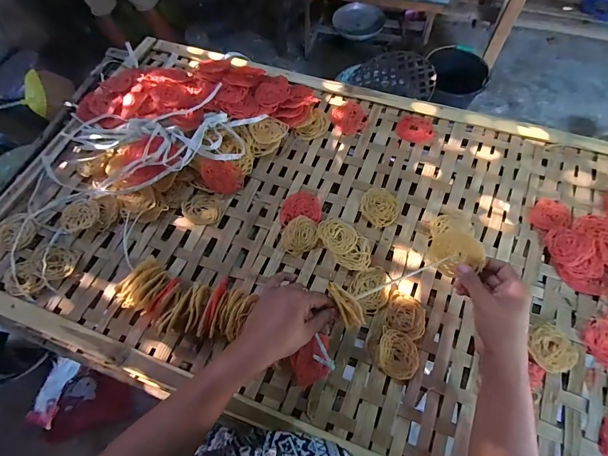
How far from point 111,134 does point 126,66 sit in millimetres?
201

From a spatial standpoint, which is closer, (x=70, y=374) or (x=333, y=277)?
(x=333, y=277)

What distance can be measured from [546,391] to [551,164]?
1.204ft

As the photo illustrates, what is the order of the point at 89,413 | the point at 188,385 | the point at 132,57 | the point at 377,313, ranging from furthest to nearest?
the point at 89,413 > the point at 132,57 > the point at 377,313 > the point at 188,385

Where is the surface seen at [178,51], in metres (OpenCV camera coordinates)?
(-0.275, -0.387, 0.737)

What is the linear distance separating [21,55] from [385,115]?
255.5cm

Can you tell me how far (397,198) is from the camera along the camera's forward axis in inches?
22.37

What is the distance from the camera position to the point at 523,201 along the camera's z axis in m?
0.559

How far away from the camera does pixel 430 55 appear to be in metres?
1.780

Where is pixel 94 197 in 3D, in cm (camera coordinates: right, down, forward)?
(-35.7, -5.2, 57.6)

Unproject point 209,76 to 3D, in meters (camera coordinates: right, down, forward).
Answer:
(-0.185, -0.296, 0.660)

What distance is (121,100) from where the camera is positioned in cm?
63.5

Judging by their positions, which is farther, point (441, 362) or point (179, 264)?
point (179, 264)

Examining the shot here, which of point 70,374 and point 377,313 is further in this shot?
point 70,374

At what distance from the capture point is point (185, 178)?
589 millimetres

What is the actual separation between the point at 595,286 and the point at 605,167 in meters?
0.219

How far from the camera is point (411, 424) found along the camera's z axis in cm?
44.5

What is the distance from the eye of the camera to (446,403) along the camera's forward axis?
1.457 feet

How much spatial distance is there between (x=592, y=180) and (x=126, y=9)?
83.39 inches

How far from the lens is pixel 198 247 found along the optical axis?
21.83 inches

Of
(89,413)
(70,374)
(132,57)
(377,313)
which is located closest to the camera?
(377,313)

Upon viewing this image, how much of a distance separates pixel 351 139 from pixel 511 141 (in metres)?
0.286

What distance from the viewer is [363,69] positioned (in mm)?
1802
